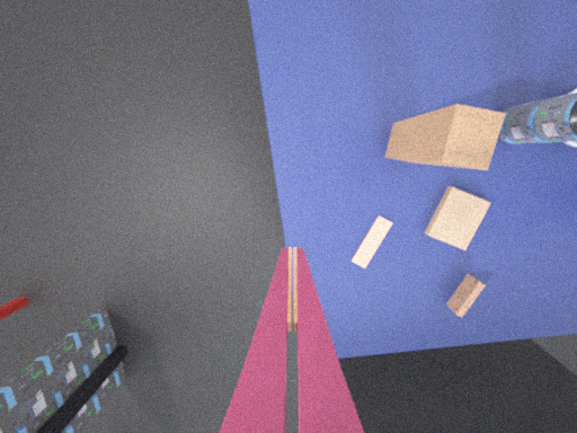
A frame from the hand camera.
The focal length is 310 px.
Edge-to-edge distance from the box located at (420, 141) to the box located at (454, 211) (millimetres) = 65
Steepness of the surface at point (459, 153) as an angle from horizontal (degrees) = 0
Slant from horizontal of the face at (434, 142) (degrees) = 90
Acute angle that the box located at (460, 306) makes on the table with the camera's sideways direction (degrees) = 62
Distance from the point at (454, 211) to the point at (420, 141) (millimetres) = 181
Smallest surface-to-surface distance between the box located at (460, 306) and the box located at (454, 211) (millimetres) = 45
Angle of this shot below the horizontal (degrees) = 78
